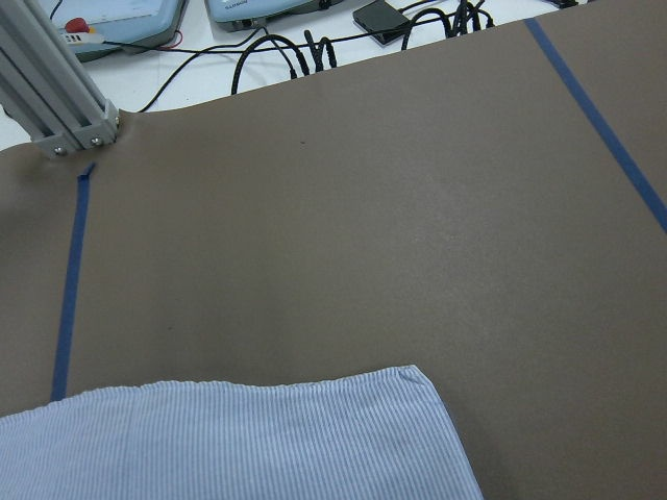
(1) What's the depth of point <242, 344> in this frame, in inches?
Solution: 11.9 in
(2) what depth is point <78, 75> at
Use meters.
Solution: 0.371 m
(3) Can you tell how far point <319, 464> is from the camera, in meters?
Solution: 0.254 m
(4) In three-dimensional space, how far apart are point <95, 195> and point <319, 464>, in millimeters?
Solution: 280 mm
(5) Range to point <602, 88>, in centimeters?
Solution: 36.9 cm
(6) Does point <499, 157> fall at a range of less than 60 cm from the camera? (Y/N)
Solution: Y
